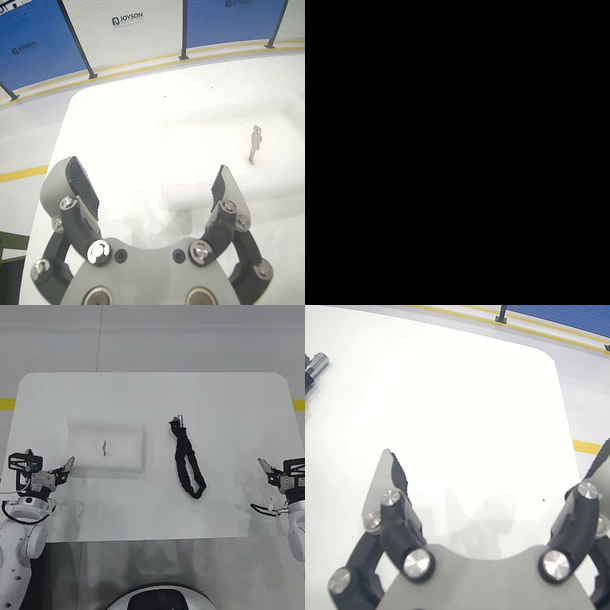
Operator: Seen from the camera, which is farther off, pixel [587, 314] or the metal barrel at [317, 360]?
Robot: pixel [587, 314]
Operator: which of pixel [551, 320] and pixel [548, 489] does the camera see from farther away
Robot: pixel [551, 320]
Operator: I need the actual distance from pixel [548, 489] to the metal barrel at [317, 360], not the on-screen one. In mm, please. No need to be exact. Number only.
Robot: 388
